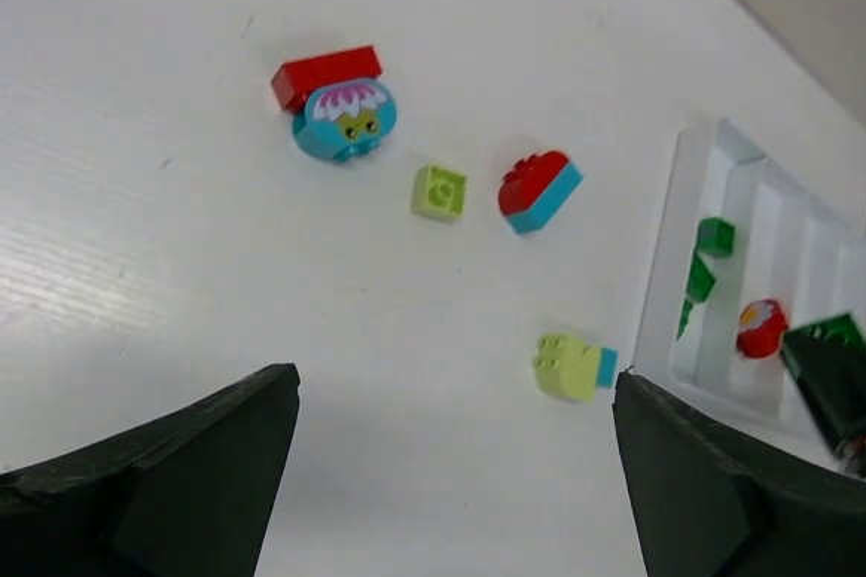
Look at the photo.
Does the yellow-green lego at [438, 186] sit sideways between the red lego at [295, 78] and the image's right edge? yes
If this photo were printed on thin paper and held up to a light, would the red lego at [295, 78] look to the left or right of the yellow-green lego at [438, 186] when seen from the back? right
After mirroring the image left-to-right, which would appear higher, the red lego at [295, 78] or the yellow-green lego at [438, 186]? the red lego
